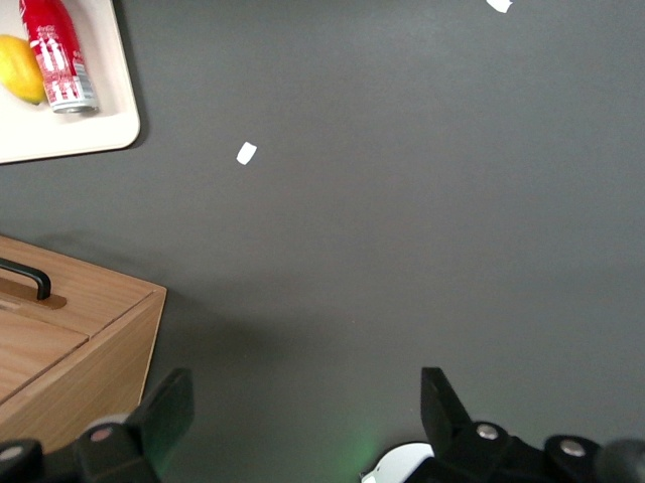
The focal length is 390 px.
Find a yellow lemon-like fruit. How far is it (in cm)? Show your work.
Pixel: (20, 67)
Endpoints: (23, 39), (23, 100)
Size in pixels = 100 - 39 = 61 px
True size ≈ 7.3 cm
Depth = focal length × true size / size in pixels = 390 × 7.3 / 61 = 46.7 cm
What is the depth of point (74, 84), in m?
0.479
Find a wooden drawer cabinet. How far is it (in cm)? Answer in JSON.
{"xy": [61, 341], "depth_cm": 40.4}
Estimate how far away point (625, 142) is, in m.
0.520
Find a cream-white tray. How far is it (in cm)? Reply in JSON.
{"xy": [70, 137], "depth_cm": 53.1}
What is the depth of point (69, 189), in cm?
55.3
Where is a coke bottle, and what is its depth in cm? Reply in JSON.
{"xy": [56, 52], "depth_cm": 46.6}
